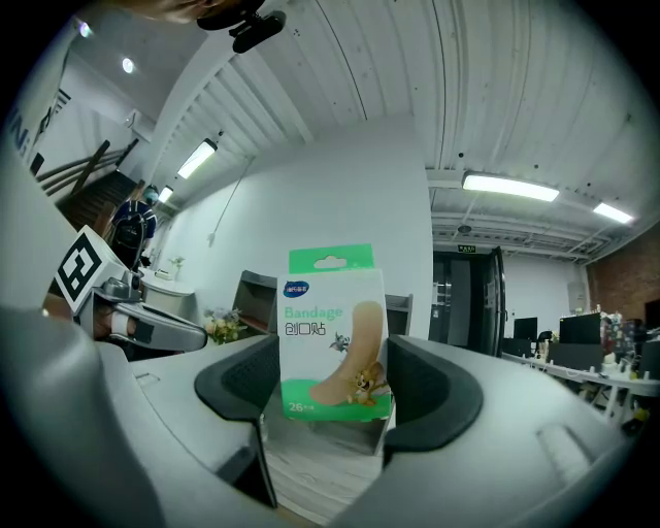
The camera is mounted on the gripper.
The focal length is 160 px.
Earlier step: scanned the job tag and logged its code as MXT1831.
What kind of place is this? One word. Office
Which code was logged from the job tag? The job tag code logged was MXT1831.
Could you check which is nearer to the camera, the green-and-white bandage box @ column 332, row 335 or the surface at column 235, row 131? Of the surface at column 235, row 131 and the green-and-white bandage box @ column 332, row 335, the one nearer the lens is the green-and-white bandage box @ column 332, row 335.
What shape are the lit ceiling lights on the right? They are long, narrow rectangles.
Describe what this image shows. A two-jaw gripper holds a green and white box of bandages in a white-walled room with desks and monitors in the background.
